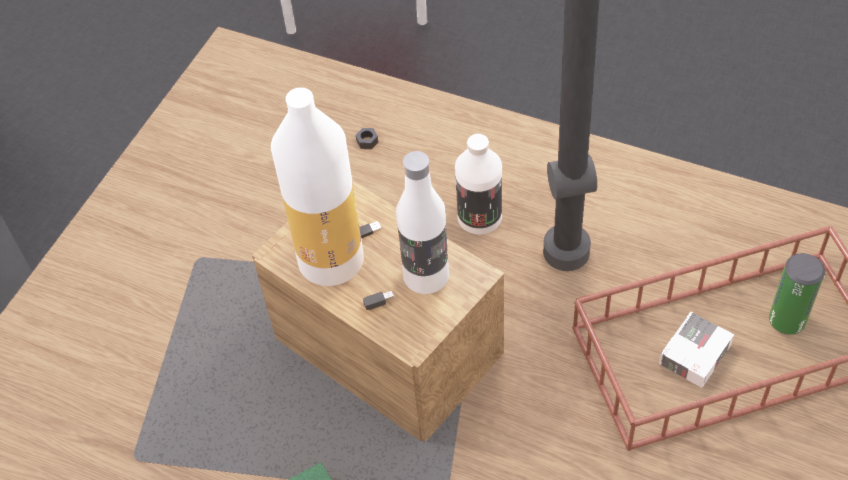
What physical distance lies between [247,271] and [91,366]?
0.269 m

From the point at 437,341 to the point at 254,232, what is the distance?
48.8 cm

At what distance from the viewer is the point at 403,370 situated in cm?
152.8

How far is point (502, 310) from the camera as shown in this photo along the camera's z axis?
64.78 inches

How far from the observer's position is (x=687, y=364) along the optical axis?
1680 millimetres

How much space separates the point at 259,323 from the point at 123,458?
275 mm

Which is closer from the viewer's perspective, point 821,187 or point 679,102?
point 821,187

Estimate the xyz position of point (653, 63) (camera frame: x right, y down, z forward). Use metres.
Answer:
(0.635, -0.488, 3.344)

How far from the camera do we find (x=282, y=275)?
1596mm

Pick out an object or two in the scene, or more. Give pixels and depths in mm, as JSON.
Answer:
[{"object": "nut", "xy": [366, 134], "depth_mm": 1993}]

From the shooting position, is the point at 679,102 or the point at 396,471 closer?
the point at 396,471

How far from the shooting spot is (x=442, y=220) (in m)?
1.467

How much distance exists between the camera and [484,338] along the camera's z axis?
5.392ft

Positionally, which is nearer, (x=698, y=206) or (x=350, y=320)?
(x=350, y=320)

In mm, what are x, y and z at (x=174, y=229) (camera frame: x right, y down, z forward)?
(-393, -17, 1906)

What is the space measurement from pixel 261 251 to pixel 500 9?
2.051 m

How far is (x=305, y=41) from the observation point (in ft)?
11.375

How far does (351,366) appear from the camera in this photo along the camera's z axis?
164.3 cm
